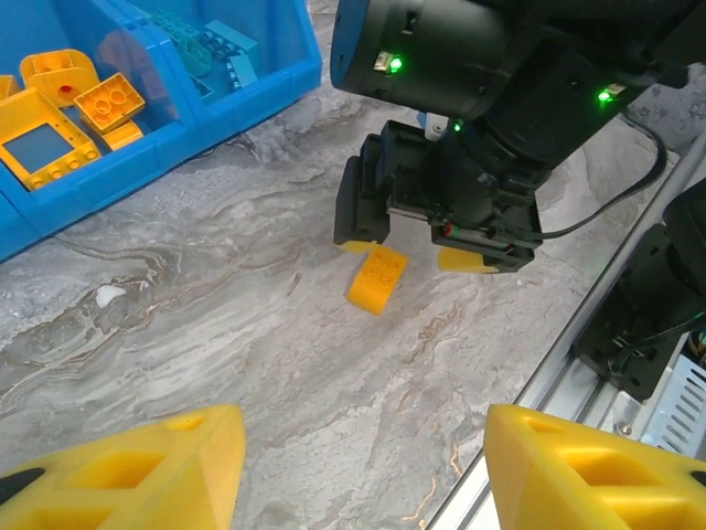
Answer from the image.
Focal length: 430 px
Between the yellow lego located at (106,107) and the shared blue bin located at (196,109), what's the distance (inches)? 3.4 in.
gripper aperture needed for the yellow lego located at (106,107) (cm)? 5.1 cm.
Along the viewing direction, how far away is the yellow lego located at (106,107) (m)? 0.384 m.
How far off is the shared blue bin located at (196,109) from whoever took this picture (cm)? 37.4 cm.
